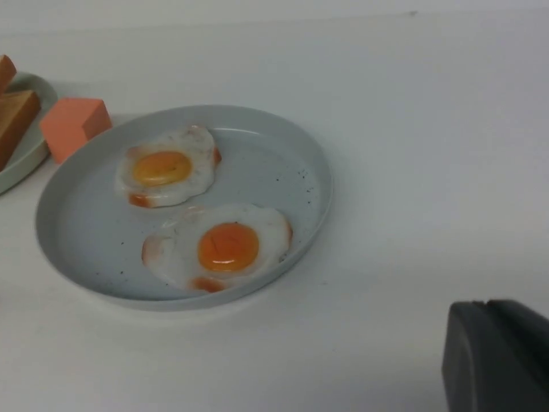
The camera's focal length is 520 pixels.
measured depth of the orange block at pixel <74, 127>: 37 cm
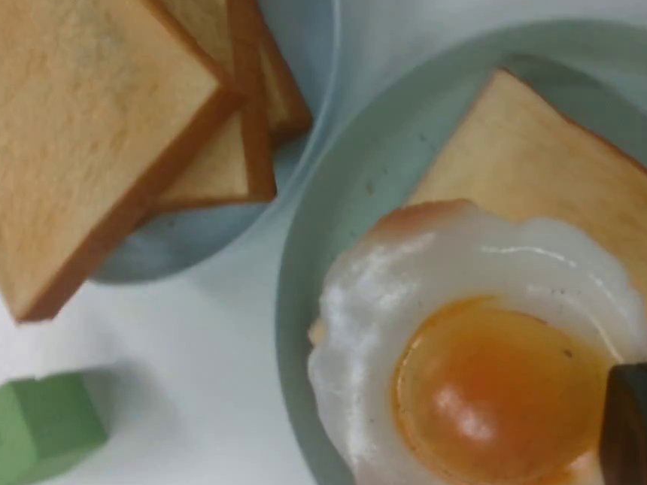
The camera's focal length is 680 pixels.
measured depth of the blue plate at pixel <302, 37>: 27 cm
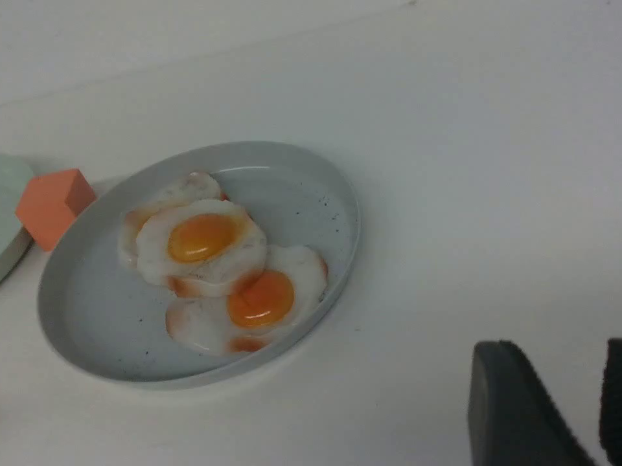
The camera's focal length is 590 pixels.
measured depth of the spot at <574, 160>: 35 cm
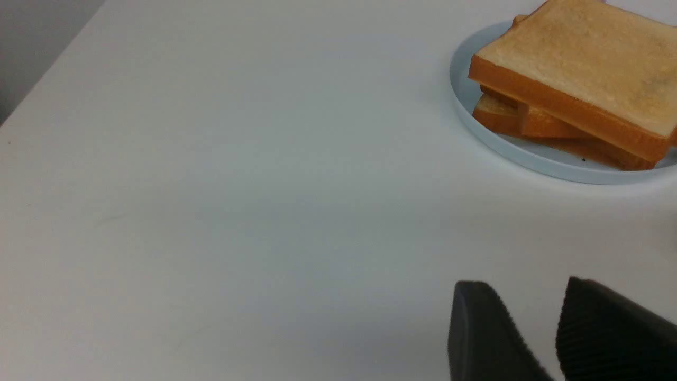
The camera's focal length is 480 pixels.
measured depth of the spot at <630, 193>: 29 cm
